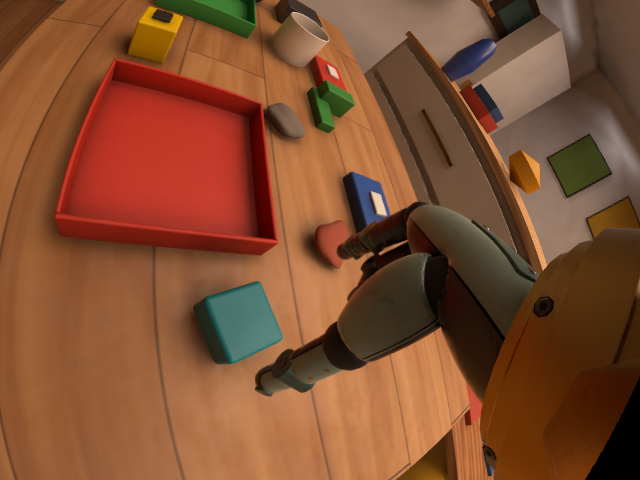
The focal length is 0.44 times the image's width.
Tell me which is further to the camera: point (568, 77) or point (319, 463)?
point (568, 77)

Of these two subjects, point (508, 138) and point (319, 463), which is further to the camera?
point (508, 138)

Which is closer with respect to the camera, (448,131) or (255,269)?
(255,269)

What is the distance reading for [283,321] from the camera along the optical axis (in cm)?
25.0

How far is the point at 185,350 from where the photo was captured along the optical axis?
18.3 cm

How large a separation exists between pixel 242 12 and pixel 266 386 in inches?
24.52

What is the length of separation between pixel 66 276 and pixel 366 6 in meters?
2.39

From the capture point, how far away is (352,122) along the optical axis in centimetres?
50.9

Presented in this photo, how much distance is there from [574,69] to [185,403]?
4483 mm

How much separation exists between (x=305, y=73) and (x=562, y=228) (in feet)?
11.90

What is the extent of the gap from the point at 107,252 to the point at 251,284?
0.12 m

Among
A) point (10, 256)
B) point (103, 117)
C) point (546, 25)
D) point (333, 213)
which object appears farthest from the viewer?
point (546, 25)

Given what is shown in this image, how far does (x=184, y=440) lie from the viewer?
0.15 meters

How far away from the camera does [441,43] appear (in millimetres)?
1980

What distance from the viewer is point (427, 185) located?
49.84 inches

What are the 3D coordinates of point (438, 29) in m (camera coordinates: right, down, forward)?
(1.028, -1.827, 1.834)

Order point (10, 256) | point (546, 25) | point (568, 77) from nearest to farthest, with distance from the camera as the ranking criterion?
point (10, 256) < point (546, 25) < point (568, 77)

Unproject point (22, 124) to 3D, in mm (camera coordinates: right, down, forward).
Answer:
(-260, -101, 133)

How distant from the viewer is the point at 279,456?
0.19 meters

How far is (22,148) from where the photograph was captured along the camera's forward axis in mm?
132

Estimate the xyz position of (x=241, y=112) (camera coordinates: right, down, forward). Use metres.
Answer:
(-0.094, -0.152, 0.306)

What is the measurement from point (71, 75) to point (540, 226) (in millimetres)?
3974

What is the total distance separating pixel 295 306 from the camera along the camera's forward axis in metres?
0.27
